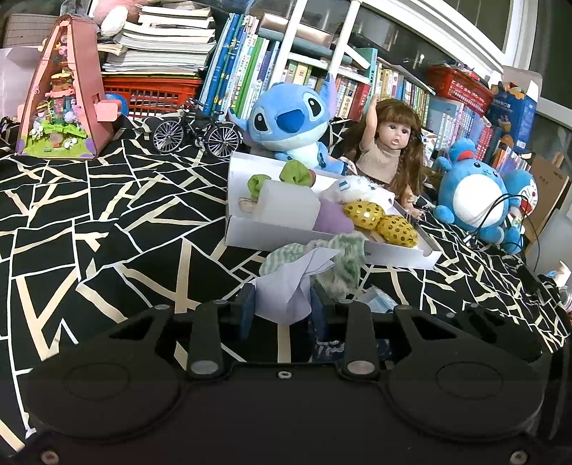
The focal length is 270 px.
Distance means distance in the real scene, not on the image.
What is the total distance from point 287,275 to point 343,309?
1.71 inches

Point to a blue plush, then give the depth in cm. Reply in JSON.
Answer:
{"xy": [290, 122], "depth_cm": 41.5}

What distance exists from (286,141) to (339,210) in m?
0.173

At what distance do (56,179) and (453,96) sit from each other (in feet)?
3.051

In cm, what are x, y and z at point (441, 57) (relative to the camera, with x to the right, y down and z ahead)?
(54.2, -57.7, 66.4)

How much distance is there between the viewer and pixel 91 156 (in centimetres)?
34.2

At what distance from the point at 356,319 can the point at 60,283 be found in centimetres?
21.6

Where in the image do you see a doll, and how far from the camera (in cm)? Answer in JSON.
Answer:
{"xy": [390, 154], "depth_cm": 51.2}

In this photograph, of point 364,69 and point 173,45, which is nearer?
point 173,45

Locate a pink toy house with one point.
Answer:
(61,97)

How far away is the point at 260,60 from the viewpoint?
0.471 m

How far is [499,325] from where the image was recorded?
0.148 meters

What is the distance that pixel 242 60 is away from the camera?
0.450 m

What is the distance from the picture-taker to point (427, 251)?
0.360 meters

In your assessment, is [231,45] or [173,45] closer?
[173,45]

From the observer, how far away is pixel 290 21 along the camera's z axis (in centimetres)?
42.5

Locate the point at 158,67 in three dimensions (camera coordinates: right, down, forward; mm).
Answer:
(-228, -287, 383)

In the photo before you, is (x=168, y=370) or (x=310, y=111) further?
(x=310, y=111)

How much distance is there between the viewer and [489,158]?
0.670 metres

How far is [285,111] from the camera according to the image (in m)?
0.404

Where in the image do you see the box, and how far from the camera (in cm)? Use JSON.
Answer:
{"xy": [268, 236], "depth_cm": 26.7}

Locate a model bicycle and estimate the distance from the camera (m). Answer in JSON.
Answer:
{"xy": [197, 132], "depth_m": 0.465}
